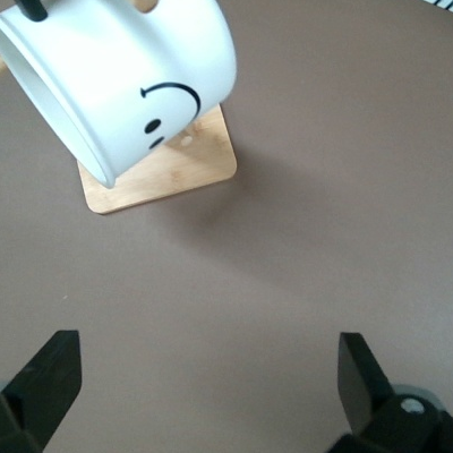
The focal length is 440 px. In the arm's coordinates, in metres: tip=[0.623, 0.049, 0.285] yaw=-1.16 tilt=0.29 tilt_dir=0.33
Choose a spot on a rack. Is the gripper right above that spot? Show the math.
Rack: at (168, 173)
Spot straight below the gripper: (222, 307)
Offset right in the image ≈ -0.055 m
Offset up in the image ≈ 0.137 m
Image right, in the arm's axes = (cos(yaw), sin(yaw)) = (cos(-1.16), sin(-1.16)) = (0.399, -0.917)
Image up, in the arm's axes = (-sin(yaw), cos(yaw)) = (0.917, 0.399)
Move = offset right × image right + offset up × image up = -0.055 × (0.399, -0.917) + 0.137 × (0.917, 0.399) = (0.104, 0.105) m
New position = tip + move = (0.623, 0.049) + (0.104, 0.105) = (0.727, 0.154) m
Distance to move = √(0.104² + 0.105²) = 0.148 m
Lined up (within 0.02 m)? 0.148 ≥ 0.02, so no
